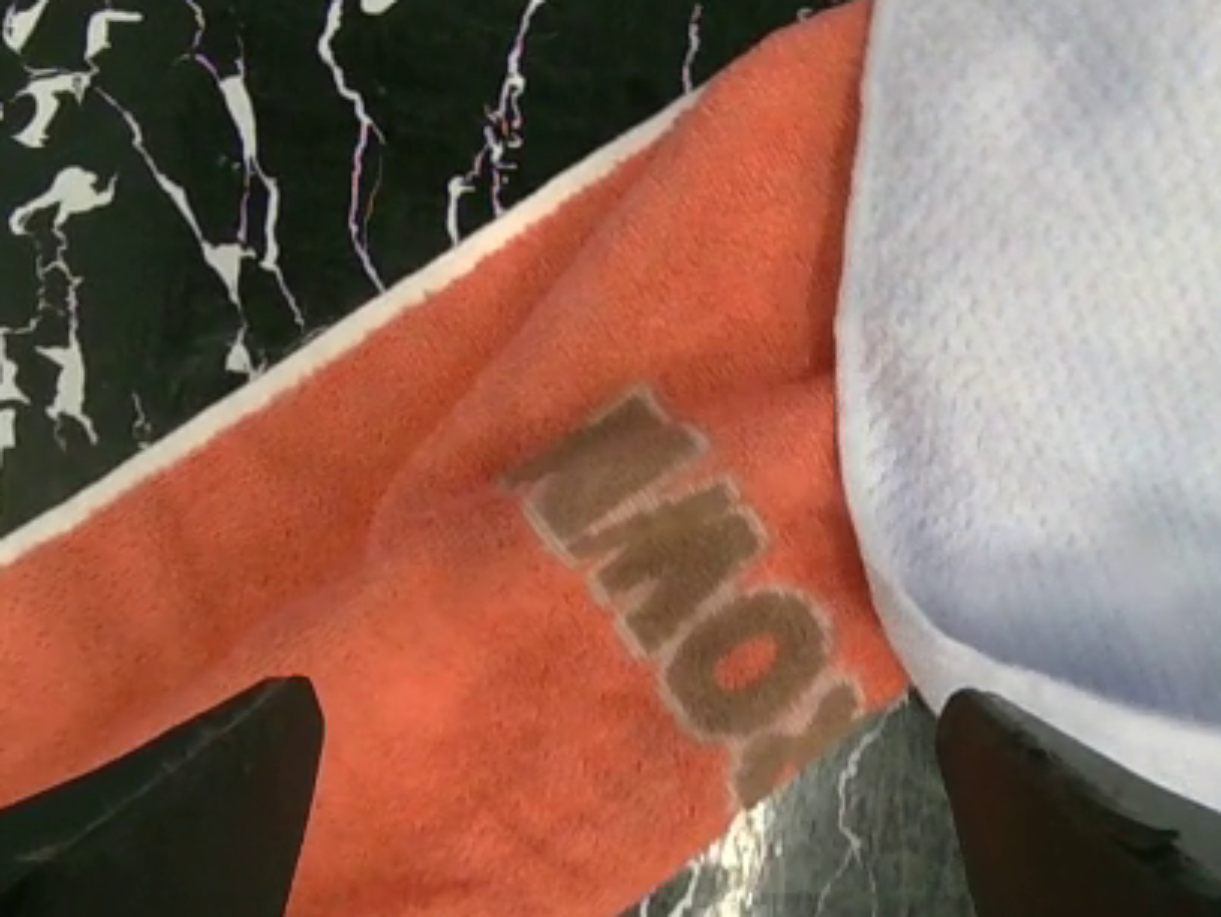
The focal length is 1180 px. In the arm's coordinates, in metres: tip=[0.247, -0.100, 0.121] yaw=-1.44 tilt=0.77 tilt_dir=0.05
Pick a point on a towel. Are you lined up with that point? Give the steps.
Towel: pixel (530, 509)
Spot straight below the gripper: (599, 612)
Offset right in the picture ≈ -0.013 m
Offset up in the picture ≈ 0.021 m
Picture right, in the arm's axes = (cos(yaw), sin(yaw)) = (cos(-1.44), sin(-1.44)) = (0.130, -0.991)
Picture up, in the arm's axes = (-sin(yaw), cos(yaw)) = (0.991, 0.130)
Move = offset right × picture right + offset up × picture up = -0.013 × (0.130, -0.991) + 0.021 × (0.991, 0.130) = (0.019, 0.016) m
New position = tip + move = (0.247, -0.100) + (0.019, 0.016) = (0.266, -0.084) m
Distance to move = √(0.019² + 0.016²) = 0.025 m
Lined up (within 0.02 m)? 0.025 ≥ 0.02, so no
